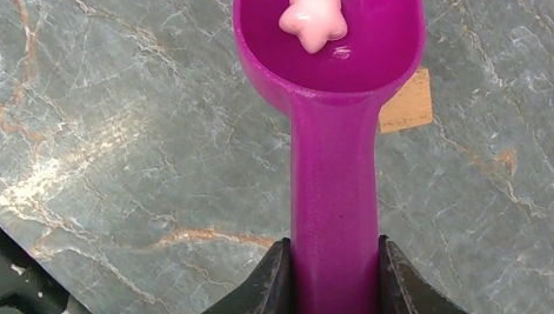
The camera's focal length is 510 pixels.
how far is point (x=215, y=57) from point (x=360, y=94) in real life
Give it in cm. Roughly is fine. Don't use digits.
Fifteen centimetres.
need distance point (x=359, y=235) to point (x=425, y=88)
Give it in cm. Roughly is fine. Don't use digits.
Sixteen centimetres.
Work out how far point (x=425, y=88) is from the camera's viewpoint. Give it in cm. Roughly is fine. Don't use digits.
Twenty-six centimetres.
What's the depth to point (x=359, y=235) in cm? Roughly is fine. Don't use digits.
Thirteen centimetres.
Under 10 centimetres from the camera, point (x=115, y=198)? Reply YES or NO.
NO.
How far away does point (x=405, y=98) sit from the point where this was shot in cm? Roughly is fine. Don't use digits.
Twenty-six centimetres.
